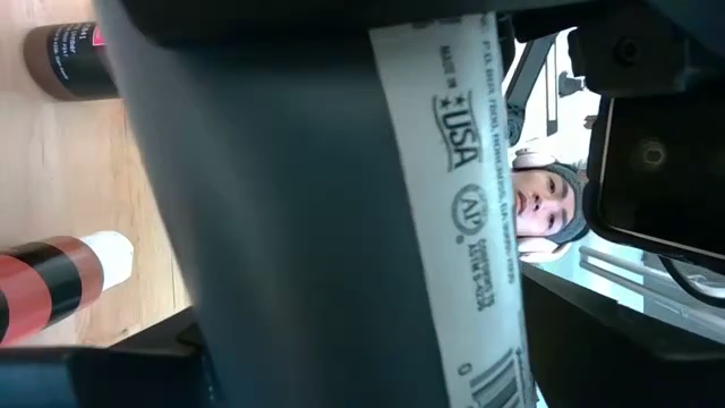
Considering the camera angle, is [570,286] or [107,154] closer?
[570,286]

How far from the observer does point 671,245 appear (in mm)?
91

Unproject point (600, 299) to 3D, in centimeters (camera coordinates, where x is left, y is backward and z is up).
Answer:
(-5.0, -7.7, -1.9)

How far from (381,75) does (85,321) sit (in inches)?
8.64

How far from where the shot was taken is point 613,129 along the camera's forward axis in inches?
4.08

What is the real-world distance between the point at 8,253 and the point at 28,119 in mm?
68

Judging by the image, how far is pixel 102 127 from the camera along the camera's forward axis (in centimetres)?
20.6

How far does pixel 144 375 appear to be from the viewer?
0.045 meters

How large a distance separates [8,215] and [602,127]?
226mm

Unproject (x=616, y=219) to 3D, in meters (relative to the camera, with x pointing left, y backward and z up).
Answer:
(-0.072, -0.104, -0.003)

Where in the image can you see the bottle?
(296, 227)

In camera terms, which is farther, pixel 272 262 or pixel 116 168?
pixel 116 168

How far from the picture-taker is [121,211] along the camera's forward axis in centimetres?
21.7

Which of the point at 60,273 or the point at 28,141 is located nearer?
the point at 60,273

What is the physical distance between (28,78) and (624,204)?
241 mm

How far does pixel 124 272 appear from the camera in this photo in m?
0.178

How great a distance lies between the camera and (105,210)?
204 mm

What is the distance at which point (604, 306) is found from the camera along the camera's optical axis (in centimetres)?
7.3
